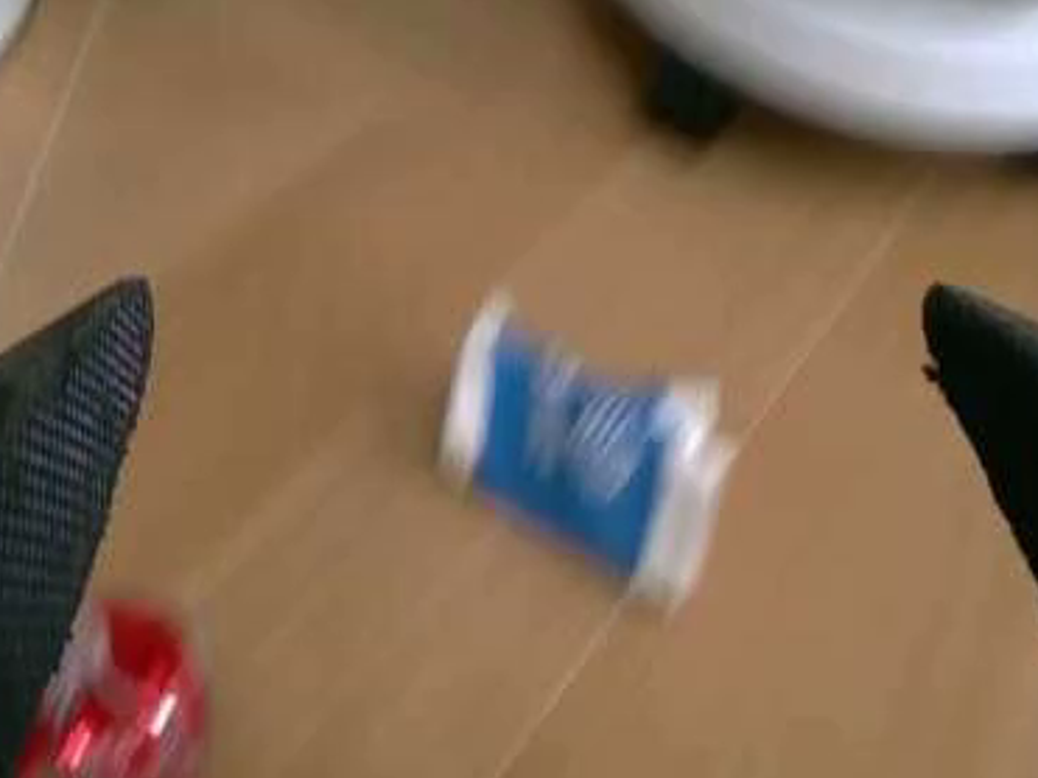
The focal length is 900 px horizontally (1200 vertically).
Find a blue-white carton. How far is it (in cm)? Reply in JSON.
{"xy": [583, 449], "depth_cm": 39.5}
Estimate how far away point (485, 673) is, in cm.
38.4
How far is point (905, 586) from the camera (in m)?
0.41
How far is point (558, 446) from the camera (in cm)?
40.1
